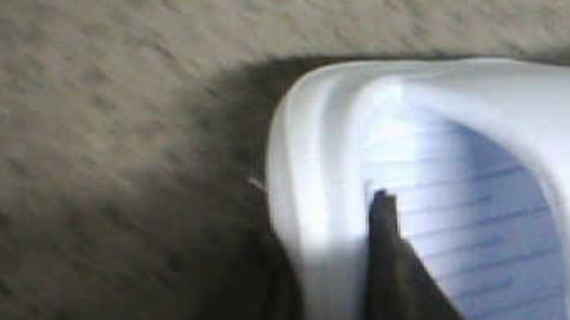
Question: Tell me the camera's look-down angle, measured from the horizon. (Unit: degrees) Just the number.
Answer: 62

